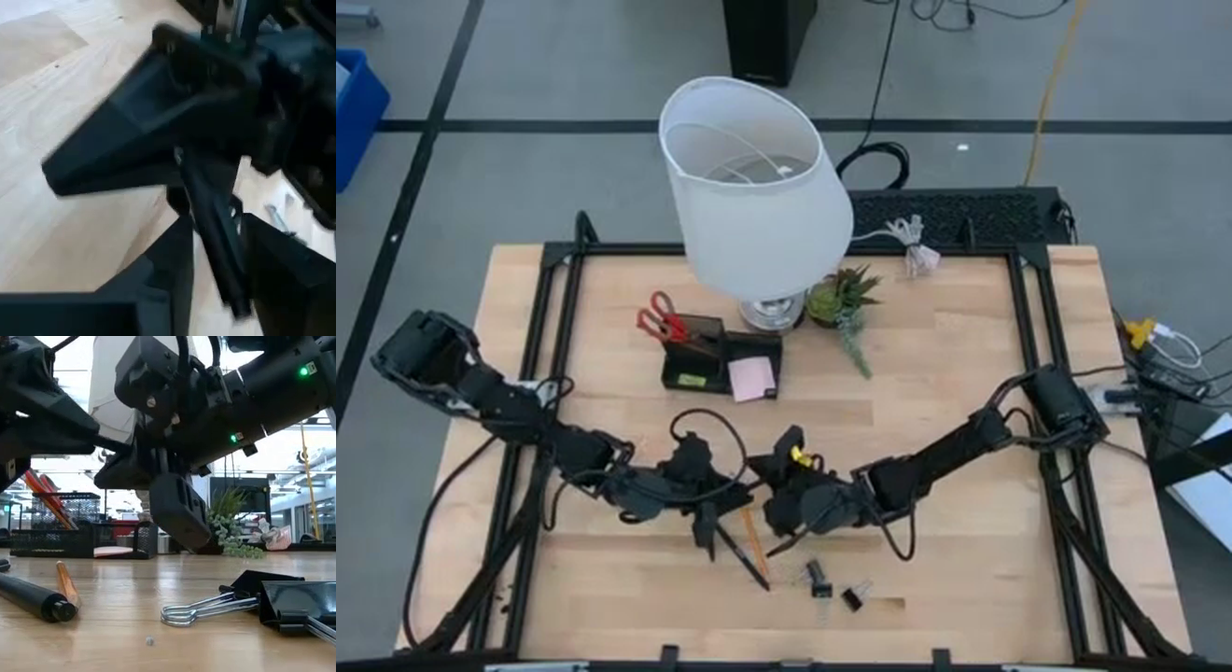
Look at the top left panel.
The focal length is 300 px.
Work out how far left or right the black pen seen at <207, 205> is from the claw. About 3 millimetres left.
I'd like to know the vertical offset, gripper frame, from my fingers' line to the black pen seen at <207, 205>. It's 11 millimetres up.
